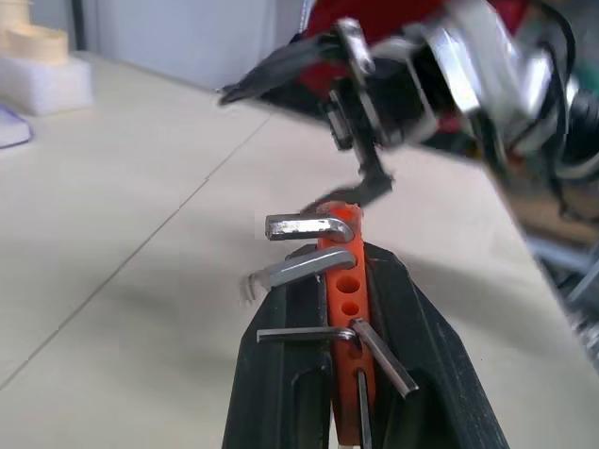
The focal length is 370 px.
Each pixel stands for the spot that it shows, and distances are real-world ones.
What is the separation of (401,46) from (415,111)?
3.2 centimetres

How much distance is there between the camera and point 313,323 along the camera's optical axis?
66mm

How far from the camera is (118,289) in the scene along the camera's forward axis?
260mm

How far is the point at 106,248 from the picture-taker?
28.9cm

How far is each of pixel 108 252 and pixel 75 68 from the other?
1.004ft

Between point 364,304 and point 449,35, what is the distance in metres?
0.15

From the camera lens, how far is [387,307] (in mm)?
68

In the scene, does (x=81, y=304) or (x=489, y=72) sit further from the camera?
(x=81, y=304)

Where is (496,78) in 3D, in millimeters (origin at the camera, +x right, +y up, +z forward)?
(95, 70, 178)

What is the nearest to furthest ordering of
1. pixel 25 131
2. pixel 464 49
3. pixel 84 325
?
pixel 464 49 → pixel 84 325 → pixel 25 131

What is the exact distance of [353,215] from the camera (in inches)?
3.23

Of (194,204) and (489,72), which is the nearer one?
(489,72)

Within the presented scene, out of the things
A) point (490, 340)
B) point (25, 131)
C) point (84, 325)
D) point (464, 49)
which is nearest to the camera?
point (464, 49)

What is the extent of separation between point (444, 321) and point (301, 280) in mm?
27

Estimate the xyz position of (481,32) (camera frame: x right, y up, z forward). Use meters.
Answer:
(0.084, 0.089, 0.171)

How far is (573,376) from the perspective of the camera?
29.0 cm

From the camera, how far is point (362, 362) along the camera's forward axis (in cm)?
6.5

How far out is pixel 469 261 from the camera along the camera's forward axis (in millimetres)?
390

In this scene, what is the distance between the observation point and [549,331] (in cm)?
33.0

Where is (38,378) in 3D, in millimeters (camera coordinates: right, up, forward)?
(-142, -84, 201)

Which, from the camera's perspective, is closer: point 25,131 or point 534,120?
point 534,120

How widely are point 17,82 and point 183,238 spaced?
0.31 m

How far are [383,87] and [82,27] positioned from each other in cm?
96.0
